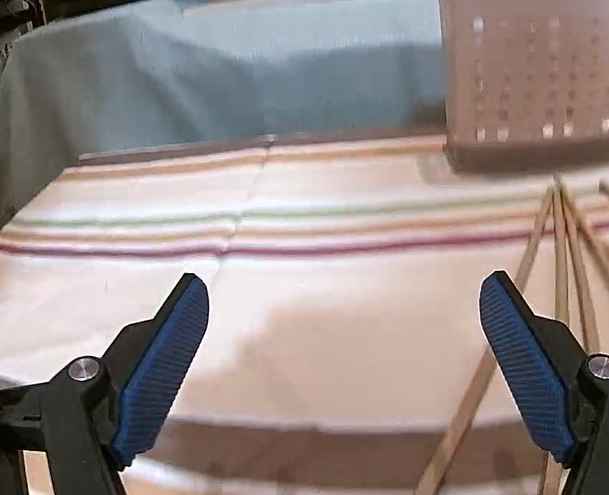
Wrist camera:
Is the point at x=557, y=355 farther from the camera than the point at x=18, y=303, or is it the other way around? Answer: The point at x=18, y=303.
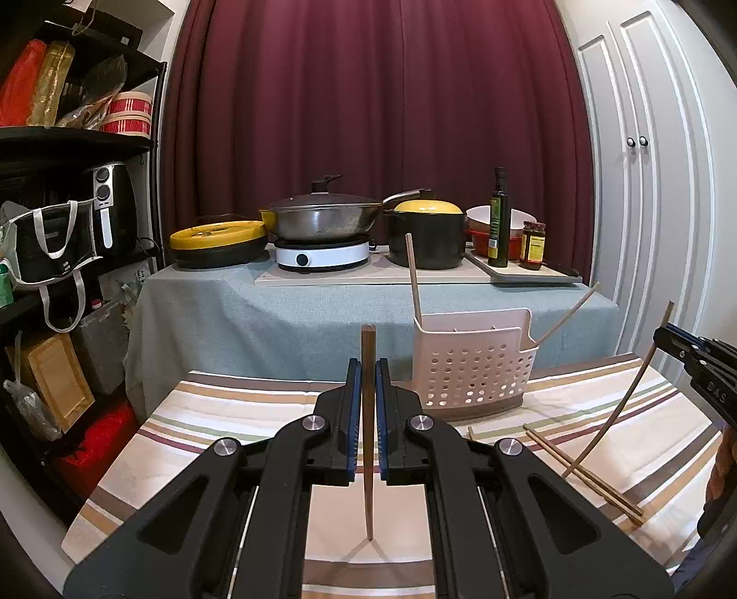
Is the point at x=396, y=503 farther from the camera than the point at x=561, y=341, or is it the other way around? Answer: The point at x=561, y=341.
